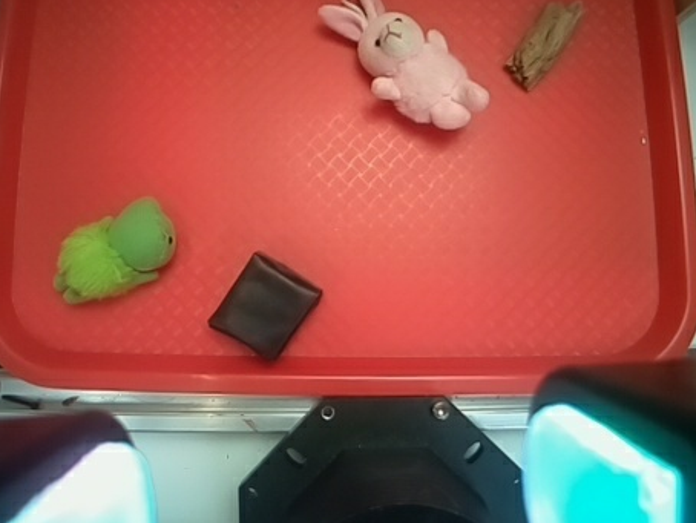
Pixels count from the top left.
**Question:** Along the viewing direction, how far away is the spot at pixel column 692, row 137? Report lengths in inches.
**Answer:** 11.7 in

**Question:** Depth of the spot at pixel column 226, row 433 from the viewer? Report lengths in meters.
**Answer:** 0.282 m

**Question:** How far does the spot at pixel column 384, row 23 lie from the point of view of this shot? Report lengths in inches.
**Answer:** 10.5 in

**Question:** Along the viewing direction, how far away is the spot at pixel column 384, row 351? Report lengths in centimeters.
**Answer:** 28.2 cm

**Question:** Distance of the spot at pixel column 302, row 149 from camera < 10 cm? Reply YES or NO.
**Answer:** NO

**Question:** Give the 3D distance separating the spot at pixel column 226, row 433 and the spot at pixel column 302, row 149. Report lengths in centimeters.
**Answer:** 16.4 cm

